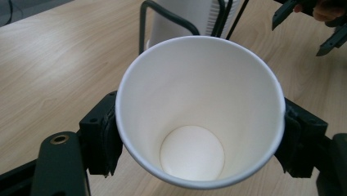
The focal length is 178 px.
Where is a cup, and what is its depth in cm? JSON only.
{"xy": [201, 110], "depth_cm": 13.7}
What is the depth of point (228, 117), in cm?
11.8
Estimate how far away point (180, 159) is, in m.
0.135
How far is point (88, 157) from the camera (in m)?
0.073
